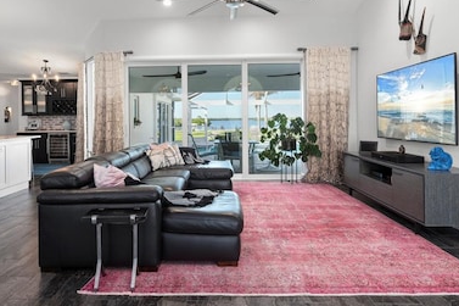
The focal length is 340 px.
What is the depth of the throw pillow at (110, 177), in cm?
297.9
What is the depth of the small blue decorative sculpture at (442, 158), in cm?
341.6
